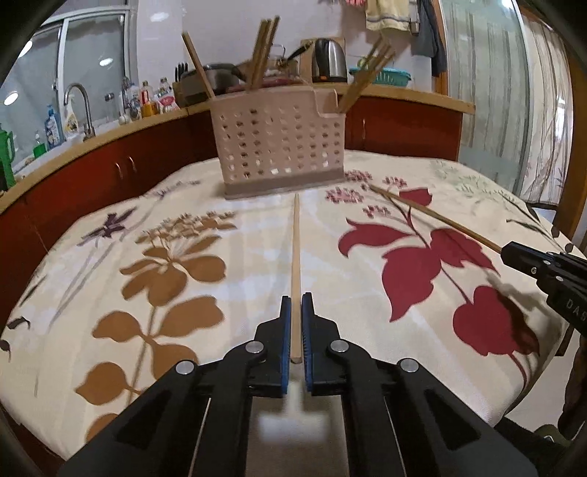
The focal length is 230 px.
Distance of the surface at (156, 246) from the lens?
22.6cm

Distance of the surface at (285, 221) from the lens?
24.7cm

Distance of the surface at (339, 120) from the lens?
27.5cm

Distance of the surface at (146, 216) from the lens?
29.7cm

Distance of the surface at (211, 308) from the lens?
15.4cm

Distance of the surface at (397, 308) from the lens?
14.3cm

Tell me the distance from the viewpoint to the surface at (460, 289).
14.8cm

